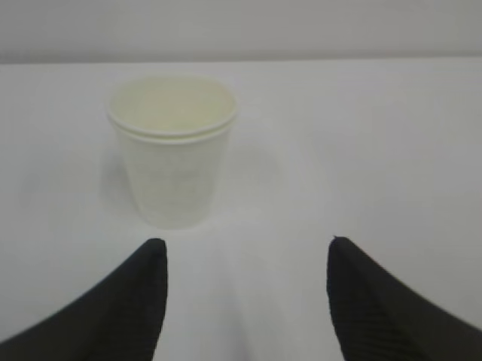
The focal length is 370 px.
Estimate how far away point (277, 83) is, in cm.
45.9
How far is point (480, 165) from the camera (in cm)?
35.6
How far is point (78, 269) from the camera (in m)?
0.225
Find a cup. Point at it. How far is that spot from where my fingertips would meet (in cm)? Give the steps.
Where the fingertips would meet: pixel (248, 265), depth ~ 12.0 cm
Cup: pixel (171, 122), depth ~ 25.0 cm
Forward = object depth - fingertip depth = 25.0 - 12.0 = 13.0 cm
Right of the fingertips ~ -4.9 cm
Down from the fingertips ~ -6.3 cm
Straight-line distance = sqrt(forward**2 + right**2 + down**2) = sqrt(13.0**2 + (-4.9)**2 + (-6.3)**2) = 15.3 cm
